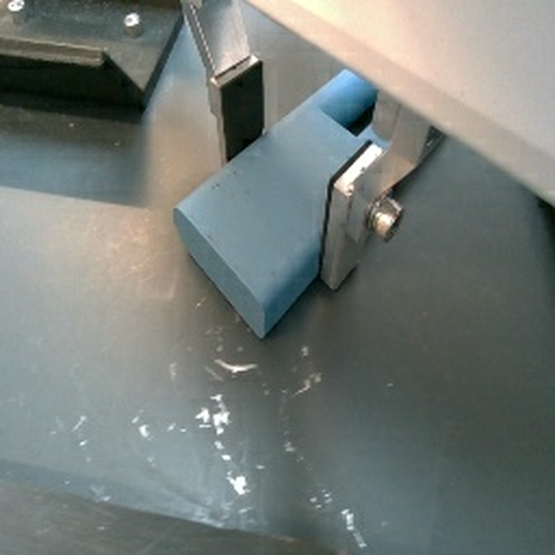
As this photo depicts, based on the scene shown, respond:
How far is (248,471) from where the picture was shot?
10.7 centimetres

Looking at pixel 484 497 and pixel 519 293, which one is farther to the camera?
pixel 519 293

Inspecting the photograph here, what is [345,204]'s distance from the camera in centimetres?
11.1

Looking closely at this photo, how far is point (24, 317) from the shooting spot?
0.423 feet

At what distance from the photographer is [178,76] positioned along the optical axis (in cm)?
20.1

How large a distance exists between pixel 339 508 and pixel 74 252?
127 mm

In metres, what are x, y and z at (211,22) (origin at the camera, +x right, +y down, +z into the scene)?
(-0.023, -0.074, 0.130)

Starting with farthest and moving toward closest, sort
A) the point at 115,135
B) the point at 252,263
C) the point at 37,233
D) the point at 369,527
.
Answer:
the point at 115,135 > the point at 37,233 > the point at 252,263 > the point at 369,527

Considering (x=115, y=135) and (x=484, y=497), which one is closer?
(x=484, y=497)

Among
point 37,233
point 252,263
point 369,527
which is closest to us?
point 369,527

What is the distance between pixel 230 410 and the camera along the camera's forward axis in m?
0.115

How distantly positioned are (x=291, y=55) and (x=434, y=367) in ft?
0.544

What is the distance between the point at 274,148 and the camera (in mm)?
150

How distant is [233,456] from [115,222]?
94 mm

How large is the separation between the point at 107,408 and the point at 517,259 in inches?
6.74

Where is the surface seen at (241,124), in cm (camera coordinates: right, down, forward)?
(-1.3, -5.1, 15.0)

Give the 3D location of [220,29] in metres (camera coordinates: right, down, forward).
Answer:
(-0.020, -0.073, 0.132)

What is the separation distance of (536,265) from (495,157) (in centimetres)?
11.1

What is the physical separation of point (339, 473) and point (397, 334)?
0.046 m

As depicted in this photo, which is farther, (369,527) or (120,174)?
(120,174)

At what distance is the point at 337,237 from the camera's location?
0.398ft

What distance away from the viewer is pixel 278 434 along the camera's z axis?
112 millimetres

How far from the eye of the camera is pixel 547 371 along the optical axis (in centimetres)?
12.4
